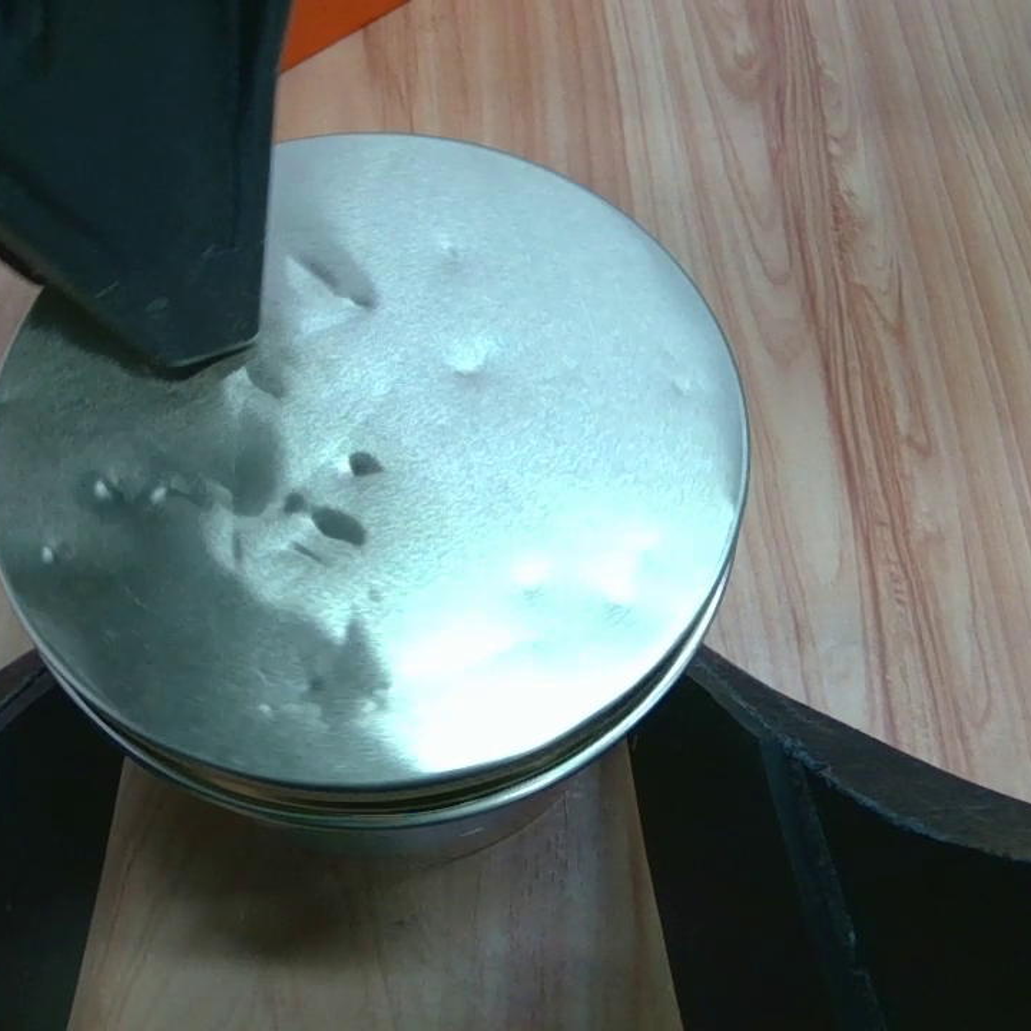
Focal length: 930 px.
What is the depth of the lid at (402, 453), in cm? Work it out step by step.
Actual size ≈ 7.8 cm
Opposite edges: (56, 672), (685, 276)
Apparent size = √((685 - 56)² + (672 - 276)²) = 743 px
Depth = focal length · actual size / apparent size = 930 · 7.8 / 743 = 9.8 cm
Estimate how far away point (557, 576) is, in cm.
8.8
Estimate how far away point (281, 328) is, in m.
0.103
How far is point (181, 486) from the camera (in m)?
0.095
